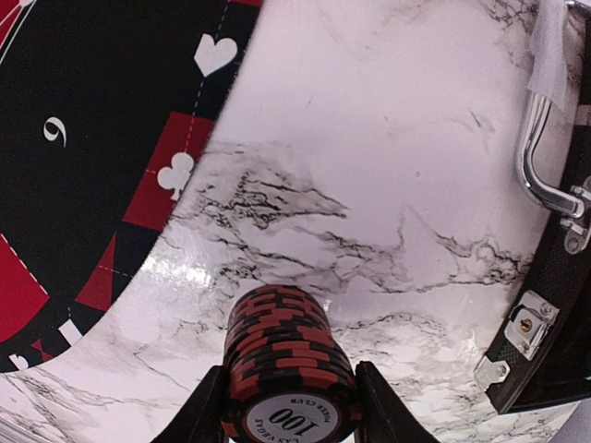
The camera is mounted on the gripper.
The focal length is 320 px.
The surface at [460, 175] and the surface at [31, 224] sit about 18 centimeters from each other.
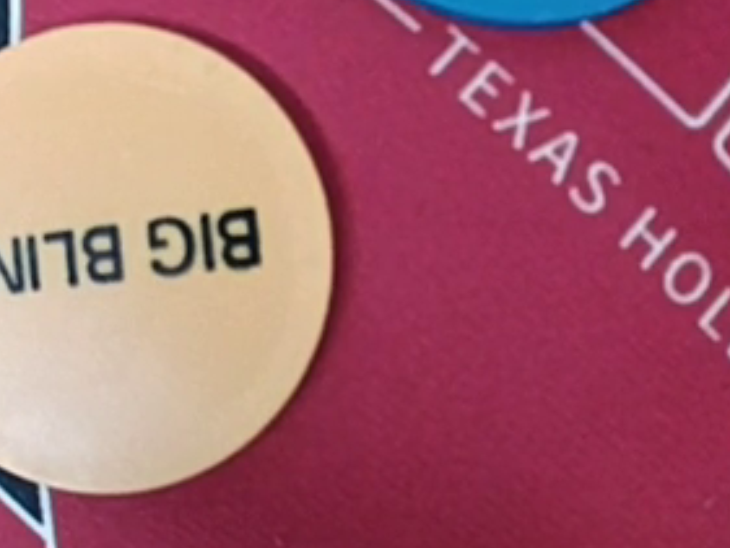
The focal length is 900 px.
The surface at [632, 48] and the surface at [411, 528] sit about 6 centimeters from each other.
